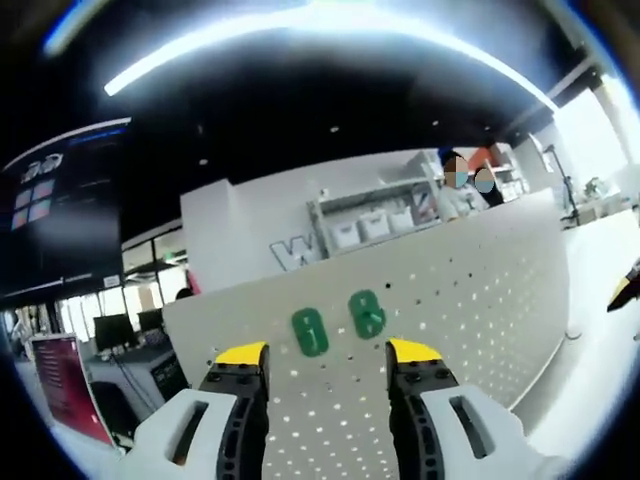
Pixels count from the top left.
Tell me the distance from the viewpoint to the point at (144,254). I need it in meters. 2.792
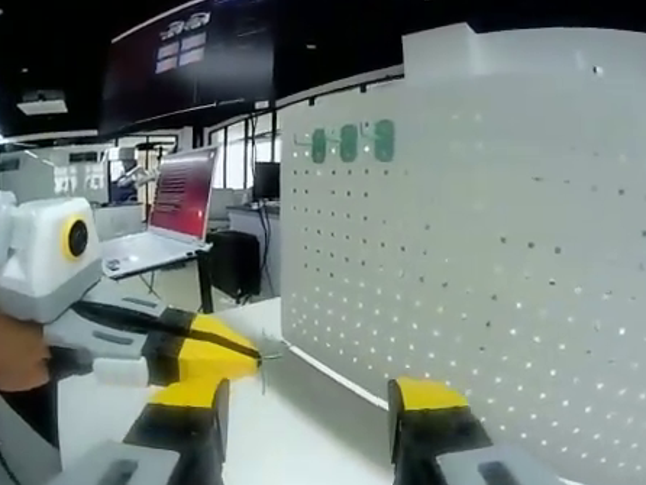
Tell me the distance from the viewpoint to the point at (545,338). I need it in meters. 0.200
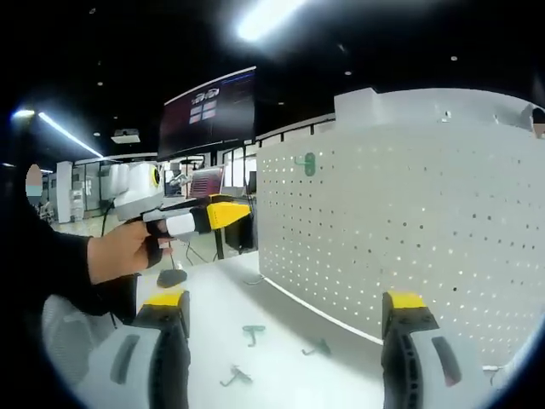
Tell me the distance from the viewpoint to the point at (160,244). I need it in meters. 0.230
